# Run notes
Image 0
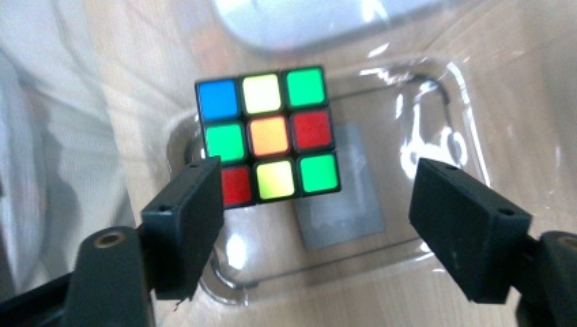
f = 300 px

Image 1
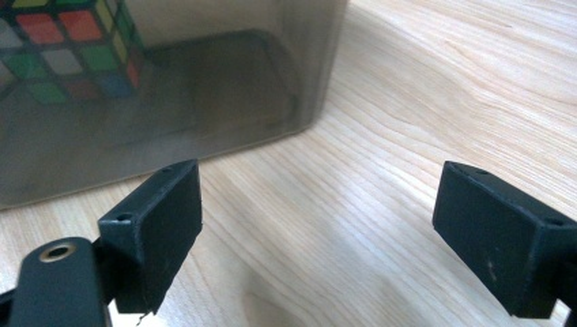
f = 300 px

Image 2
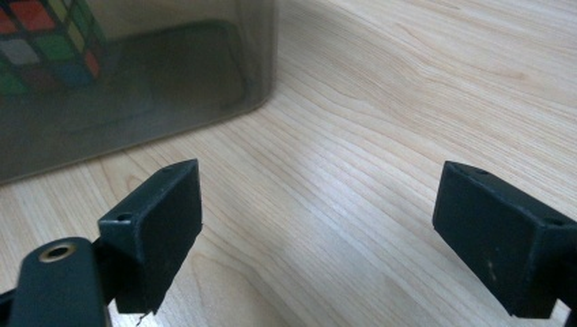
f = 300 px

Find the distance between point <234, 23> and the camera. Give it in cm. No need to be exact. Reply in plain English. 13 cm from the camera.
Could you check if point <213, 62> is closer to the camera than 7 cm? No.
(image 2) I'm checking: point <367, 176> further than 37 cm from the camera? No.
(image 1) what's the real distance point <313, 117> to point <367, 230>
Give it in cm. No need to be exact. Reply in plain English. roughly 7 cm
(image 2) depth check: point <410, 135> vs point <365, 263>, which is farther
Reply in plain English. Point <410, 135> is further away.
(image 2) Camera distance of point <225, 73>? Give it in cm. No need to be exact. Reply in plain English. 15 cm.
